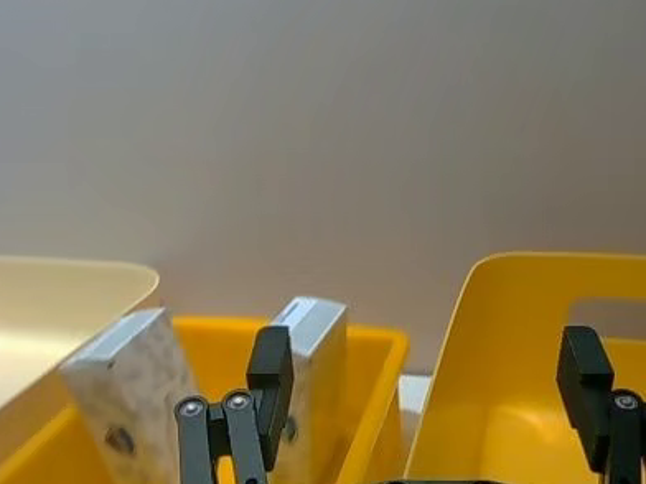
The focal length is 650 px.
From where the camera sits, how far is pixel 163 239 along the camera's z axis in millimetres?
548

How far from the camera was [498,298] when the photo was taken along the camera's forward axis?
420 millimetres

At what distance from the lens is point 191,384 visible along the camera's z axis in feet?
1.353

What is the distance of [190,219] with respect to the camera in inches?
20.96

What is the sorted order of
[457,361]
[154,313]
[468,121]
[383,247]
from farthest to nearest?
[383,247] → [468,121] → [154,313] → [457,361]

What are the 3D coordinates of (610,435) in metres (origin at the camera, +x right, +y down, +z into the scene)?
(0.063, 0.042, 0.137)

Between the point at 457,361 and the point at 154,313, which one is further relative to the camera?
the point at 154,313

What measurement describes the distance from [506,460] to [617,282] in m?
0.135

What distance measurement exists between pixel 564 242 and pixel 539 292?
0.046 meters

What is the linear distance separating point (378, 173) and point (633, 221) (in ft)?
0.588

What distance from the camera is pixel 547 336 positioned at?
1.398 feet

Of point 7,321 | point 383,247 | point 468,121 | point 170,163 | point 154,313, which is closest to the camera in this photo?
point 154,313

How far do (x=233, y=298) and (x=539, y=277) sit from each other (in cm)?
25.3

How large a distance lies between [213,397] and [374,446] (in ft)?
0.604

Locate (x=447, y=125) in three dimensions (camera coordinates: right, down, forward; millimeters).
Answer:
(85, -80, 437)

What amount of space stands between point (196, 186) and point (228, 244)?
0.052 metres

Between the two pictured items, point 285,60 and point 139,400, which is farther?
point 285,60

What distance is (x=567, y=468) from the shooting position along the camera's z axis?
397 mm

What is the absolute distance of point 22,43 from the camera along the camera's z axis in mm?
524

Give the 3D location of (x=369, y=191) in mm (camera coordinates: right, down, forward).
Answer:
(35, -37, 472)

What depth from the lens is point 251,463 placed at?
0.452 feet

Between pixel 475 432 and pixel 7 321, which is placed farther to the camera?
pixel 7 321

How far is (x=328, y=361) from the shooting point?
378mm
